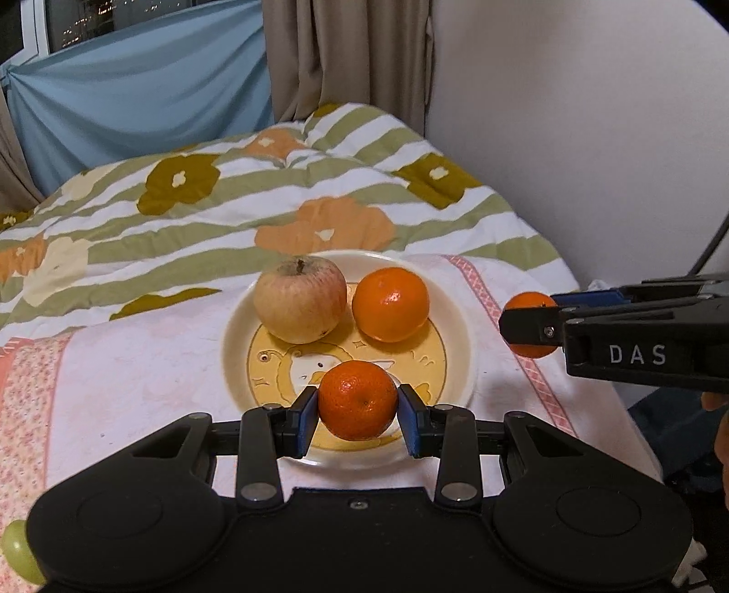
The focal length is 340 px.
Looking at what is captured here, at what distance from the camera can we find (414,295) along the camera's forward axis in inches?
10.20

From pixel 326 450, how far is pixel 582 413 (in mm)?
219

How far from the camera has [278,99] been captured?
105.6cm

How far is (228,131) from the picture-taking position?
1.201 metres

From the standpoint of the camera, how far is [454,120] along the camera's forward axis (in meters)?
1.096

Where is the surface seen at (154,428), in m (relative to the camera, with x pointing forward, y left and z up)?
(0.228, 0.166, -0.090)

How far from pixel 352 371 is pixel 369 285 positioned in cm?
13.4

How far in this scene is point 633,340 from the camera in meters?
0.077

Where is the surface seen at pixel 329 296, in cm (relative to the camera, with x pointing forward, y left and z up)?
(24.8, 2.2, 1.5)

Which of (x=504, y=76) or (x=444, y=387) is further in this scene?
(x=504, y=76)

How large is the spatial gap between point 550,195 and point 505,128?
267 millimetres

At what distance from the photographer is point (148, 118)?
3.297 feet

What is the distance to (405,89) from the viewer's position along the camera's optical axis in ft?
3.783

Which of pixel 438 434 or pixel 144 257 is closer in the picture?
pixel 438 434

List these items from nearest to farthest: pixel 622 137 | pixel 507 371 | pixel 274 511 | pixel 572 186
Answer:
pixel 274 511
pixel 507 371
pixel 622 137
pixel 572 186

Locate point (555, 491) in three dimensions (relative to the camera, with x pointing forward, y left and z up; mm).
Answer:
(55, -41, -36)

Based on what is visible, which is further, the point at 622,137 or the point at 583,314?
the point at 622,137

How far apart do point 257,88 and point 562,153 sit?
3.777 ft

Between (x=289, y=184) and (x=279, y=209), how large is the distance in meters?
0.079

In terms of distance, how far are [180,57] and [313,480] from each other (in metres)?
1.457

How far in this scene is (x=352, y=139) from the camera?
939mm

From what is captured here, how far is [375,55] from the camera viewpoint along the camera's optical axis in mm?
1001

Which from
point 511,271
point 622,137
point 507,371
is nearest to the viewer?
point 507,371
